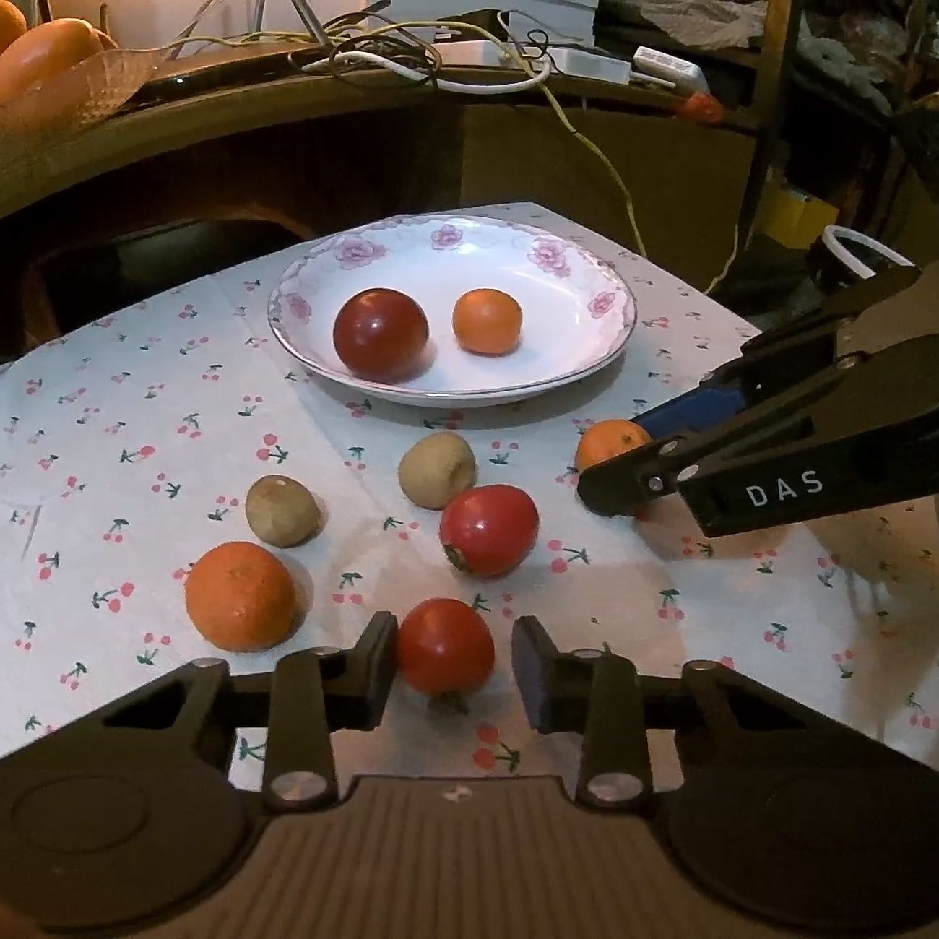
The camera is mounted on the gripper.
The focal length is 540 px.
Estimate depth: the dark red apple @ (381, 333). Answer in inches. Looks like 8.6 in.
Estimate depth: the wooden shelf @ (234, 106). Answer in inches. Looks like 9.8 in.
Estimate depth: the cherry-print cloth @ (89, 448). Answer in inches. Looks like 8.6 in.
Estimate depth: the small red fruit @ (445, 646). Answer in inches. Looks like 5.4 in.
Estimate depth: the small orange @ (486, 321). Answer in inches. Looks like 9.5 in.
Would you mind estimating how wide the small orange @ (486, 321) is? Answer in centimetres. roughly 3.4 cm
